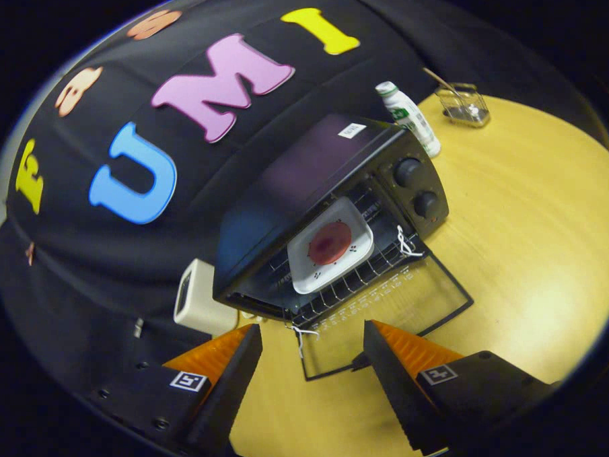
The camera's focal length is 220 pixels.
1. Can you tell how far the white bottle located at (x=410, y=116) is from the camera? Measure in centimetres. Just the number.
31.4
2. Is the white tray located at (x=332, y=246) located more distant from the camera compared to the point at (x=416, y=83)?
nope
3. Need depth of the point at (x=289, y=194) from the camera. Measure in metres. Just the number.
0.282
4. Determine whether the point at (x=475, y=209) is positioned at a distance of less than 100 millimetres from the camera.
nope
